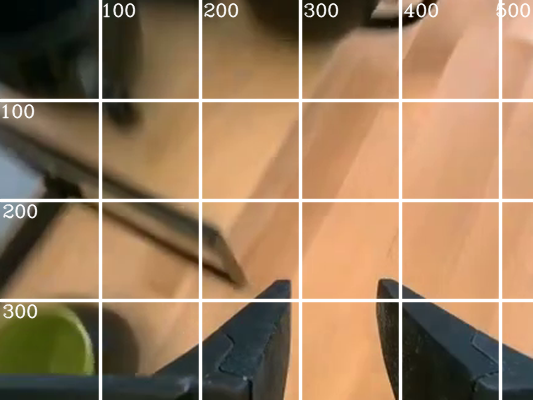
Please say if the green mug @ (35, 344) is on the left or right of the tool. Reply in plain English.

The green mug @ (35, 344) lies to the gripper's left.

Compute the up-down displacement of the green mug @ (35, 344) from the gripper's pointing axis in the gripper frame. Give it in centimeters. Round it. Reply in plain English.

On the wrist cam picture, the green mug @ (35, 344) is away from where the fingers aim, vertically, by 14 cm down.

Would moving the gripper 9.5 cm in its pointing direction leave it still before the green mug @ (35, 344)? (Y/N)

Y

